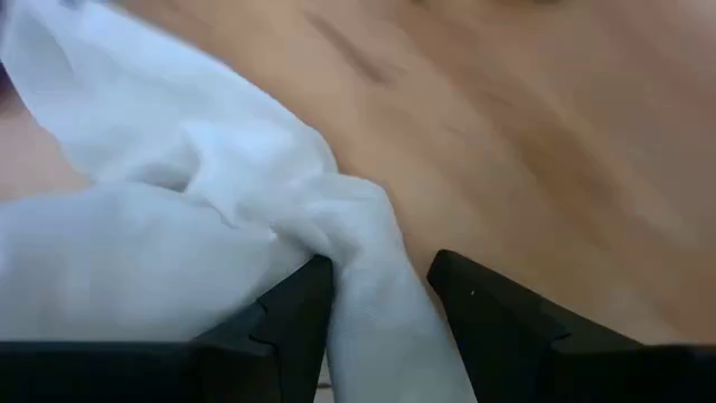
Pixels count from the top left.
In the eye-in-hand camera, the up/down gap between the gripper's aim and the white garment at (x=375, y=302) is 0.005 metres down.
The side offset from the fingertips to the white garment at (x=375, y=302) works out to 0.006 metres left.
